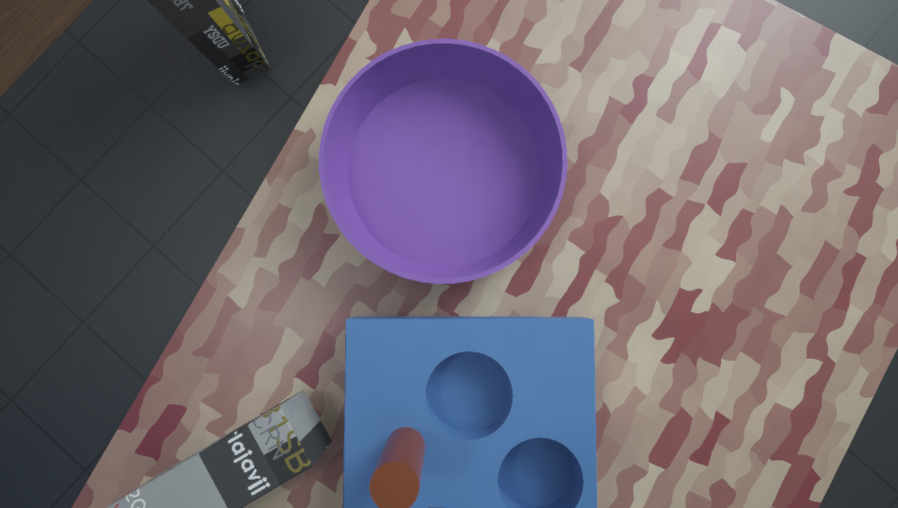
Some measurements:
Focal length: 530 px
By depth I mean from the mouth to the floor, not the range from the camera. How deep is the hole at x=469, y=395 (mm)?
15
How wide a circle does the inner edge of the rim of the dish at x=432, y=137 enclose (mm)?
112
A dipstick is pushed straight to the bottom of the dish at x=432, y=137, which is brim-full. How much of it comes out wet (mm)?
26
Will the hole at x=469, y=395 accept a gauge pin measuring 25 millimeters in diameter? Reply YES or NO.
YES.
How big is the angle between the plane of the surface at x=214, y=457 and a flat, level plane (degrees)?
0
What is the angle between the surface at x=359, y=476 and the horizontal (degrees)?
0
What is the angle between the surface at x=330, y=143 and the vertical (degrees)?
9
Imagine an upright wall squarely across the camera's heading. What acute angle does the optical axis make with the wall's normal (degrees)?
86
